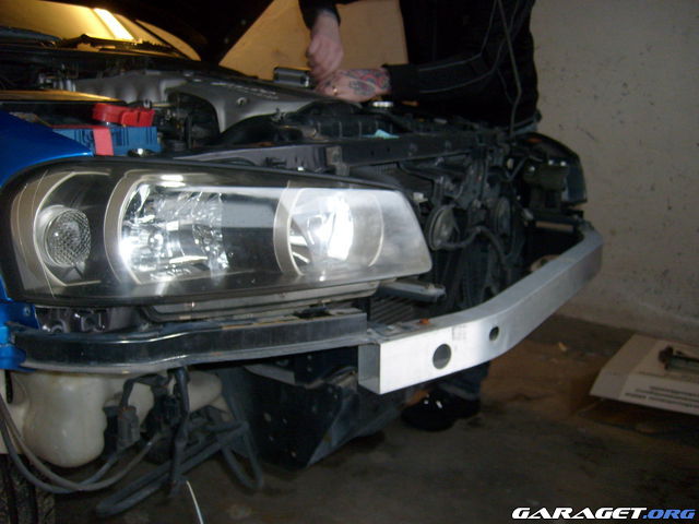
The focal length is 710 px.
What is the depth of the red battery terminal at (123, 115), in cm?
127.0
